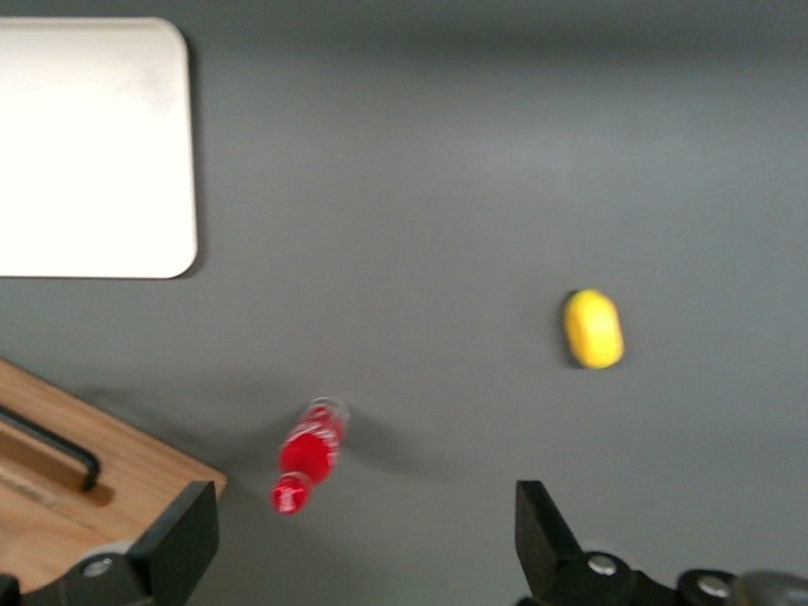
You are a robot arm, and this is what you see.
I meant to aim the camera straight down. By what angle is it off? around 8 deg
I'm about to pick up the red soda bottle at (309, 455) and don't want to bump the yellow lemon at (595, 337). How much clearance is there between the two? around 25.4 centimeters
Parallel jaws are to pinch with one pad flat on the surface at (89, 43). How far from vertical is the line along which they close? around 0 deg
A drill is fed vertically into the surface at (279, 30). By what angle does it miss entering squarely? around 0 deg
